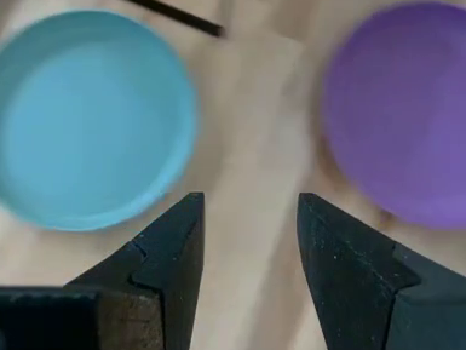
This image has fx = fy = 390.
Question: Assuming x increases rightward, does the teal plate at (85, 108) have a larger x-coordinate than the image's centre pixel?
Answer: no

Question: Hit the teal plate at (85, 108) from its left side, as seen in the image: would it move toward the picture's middle?
Answer: yes

Question: Which side of the image is free of the purple plate at (439, 126), right or left?
Answer: left

